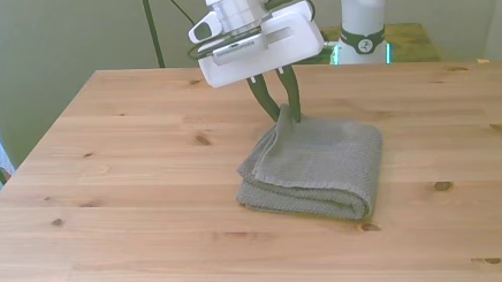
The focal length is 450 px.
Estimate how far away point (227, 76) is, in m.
0.725
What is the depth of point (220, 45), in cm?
70.3
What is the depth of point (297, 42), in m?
0.672
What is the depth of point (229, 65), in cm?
71.6
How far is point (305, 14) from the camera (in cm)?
66.6
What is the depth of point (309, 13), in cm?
66.5
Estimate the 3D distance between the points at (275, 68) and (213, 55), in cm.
10.2
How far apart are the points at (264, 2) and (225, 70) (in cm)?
12.8
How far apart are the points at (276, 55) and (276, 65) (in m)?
0.025
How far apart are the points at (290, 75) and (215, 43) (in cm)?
12.5
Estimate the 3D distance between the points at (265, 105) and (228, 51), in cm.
10.6
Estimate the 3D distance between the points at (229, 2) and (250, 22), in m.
0.040
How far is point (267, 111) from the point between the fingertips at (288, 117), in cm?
3.7
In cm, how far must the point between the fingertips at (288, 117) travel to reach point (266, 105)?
4.3
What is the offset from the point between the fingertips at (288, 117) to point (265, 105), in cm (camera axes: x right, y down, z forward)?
-3.7, -2.1, -1.2
